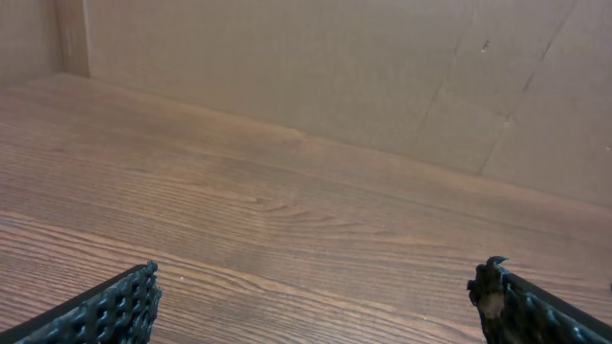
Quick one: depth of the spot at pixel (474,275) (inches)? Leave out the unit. 14.3
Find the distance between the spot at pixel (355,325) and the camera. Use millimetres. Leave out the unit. 274
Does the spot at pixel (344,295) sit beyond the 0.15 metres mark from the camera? yes
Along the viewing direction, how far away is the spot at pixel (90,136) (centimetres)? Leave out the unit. 44.2
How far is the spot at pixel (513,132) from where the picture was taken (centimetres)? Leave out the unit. 57.9
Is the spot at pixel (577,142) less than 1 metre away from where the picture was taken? yes
